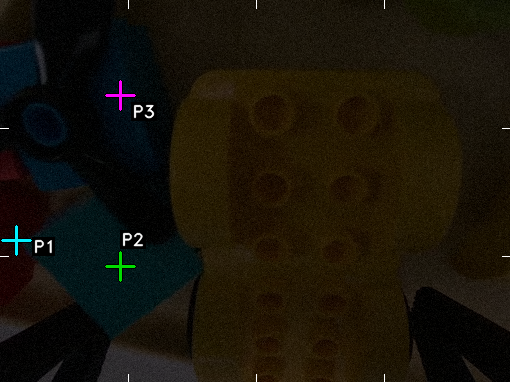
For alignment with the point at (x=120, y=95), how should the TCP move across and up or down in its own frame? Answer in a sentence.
Aiming the tool tip at the point at (x=120, y=95) without moving forward requires 0.030 m to the left and 0.063 m up.
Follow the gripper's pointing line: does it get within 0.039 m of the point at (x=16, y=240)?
No.
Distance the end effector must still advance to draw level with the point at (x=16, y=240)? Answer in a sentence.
For the fingertips to be even with the point at (x=16, y=240), the arm must advance 0.008 m.
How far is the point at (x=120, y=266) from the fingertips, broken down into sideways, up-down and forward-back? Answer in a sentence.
The TCP reaches the point at (x=120, y=266) after a tool-frame translation of 0.035 m to the left, 0.023 m up and 0.010 m back.
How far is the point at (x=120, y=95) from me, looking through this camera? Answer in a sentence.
Measured from the camera, the point at (x=120, y=95) is 0.065 m away.
